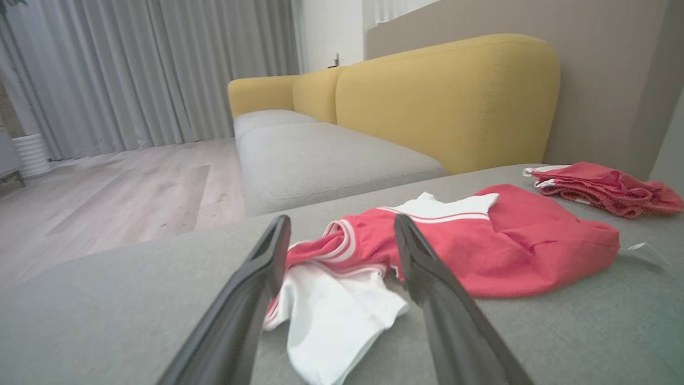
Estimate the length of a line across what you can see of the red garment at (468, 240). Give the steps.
Actual span ≈ 30.5 cm
Edges: (312, 240), (618, 240)
Span in the image = 618 - 312 = 306 px
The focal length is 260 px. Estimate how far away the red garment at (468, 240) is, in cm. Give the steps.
Distance from the camera = focal length * actual span / span in the image = 260 * 30.5 / 306 = 25.9 cm
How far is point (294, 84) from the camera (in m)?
2.61
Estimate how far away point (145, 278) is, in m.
0.30
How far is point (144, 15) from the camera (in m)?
2.73
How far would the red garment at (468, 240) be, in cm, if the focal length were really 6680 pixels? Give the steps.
Distance from the camera = focal length * actual span / span in the image = 6680 * 30.5 / 306 = 665.8 cm
